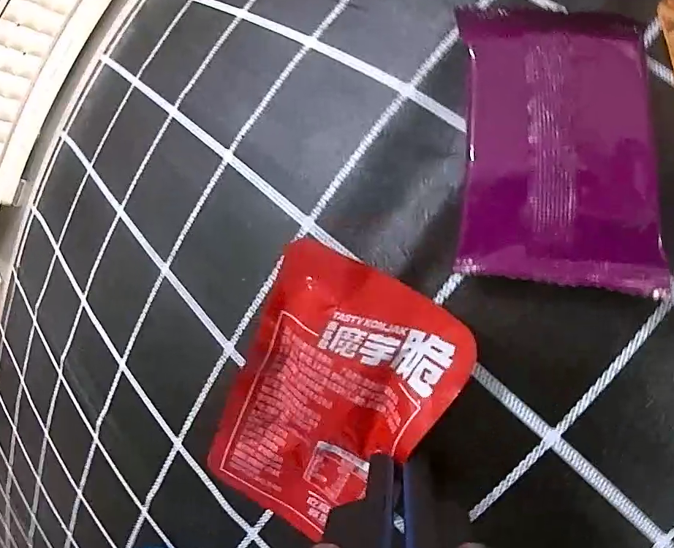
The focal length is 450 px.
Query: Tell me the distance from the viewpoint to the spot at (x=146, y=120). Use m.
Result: About 0.184 meters.
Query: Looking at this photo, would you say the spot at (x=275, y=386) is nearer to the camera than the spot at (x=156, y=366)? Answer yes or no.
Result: Yes.
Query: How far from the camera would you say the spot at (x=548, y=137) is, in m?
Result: 0.100 meters, roughly.
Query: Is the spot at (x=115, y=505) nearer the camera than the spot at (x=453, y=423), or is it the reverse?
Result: The spot at (x=453, y=423) is nearer the lens.
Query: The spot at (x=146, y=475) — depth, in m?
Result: Maybe 0.169 meters.
